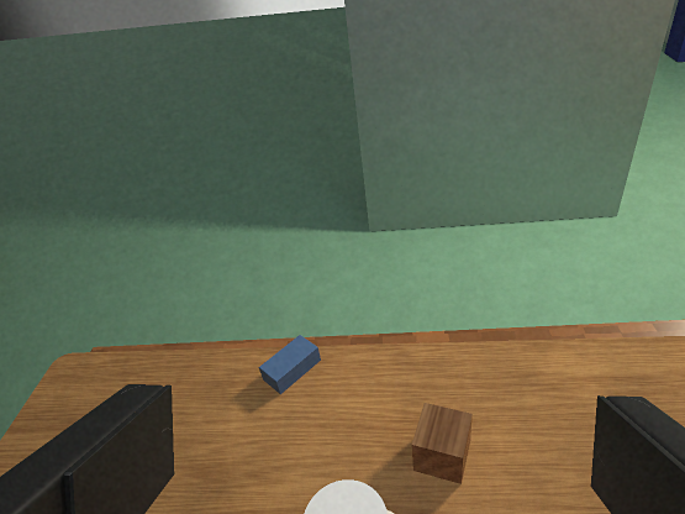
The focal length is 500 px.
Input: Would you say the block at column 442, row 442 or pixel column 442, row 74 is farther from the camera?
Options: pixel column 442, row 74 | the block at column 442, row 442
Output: pixel column 442, row 74
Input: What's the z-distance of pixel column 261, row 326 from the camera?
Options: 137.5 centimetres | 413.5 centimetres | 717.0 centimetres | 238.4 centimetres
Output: 137.5 centimetres
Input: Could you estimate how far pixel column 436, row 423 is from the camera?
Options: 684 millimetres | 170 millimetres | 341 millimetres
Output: 341 millimetres
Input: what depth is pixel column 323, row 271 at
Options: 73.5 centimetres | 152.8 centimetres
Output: 152.8 centimetres
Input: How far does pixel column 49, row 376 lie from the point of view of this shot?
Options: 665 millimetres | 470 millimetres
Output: 470 millimetres
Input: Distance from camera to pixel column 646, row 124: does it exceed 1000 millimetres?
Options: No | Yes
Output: Yes
